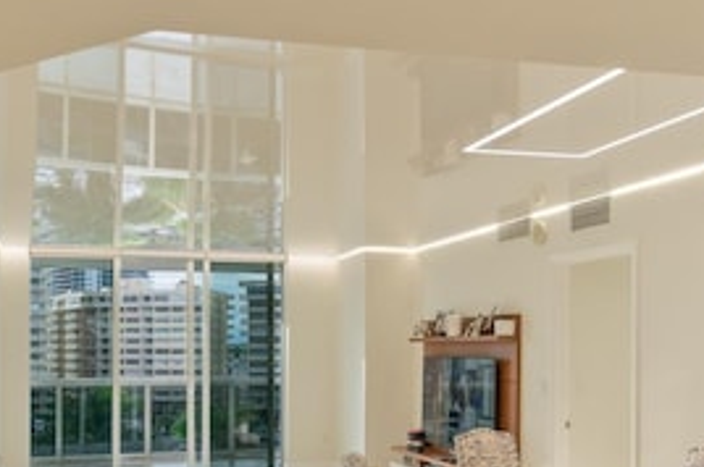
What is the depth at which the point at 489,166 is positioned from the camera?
7.60 metres

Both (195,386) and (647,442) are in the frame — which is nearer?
(647,442)

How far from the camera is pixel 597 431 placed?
651cm

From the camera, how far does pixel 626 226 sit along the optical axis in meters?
5.72

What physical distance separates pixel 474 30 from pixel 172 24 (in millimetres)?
800

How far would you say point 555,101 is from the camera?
4.16 meters

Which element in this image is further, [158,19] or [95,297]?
[95,297]

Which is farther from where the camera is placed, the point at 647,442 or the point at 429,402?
the point at 429,402

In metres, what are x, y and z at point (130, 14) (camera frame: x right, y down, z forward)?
(-0.57, -0.55, 2.14)

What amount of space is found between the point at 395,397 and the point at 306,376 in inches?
52.6

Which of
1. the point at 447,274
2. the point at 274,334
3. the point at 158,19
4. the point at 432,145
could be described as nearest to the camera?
the point at 158,19

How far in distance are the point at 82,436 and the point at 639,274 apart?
250 inches

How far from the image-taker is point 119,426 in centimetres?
912

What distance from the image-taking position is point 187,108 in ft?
31.9

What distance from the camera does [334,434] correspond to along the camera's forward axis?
32.4 ft

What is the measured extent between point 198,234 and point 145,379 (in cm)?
180

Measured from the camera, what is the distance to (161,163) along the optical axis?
958 centimetres

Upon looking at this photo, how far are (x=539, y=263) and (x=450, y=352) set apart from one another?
1666mm

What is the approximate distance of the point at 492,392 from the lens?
7.29m

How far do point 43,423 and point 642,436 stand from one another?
6420 mm

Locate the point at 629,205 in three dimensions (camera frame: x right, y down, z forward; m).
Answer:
(1.82, -0.15, 5.72)

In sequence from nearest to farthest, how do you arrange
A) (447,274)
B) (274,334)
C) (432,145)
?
1. (432,145)
2. (447,274)
3. (274,334)

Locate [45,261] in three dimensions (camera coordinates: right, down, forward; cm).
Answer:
(-347, 32, 911)
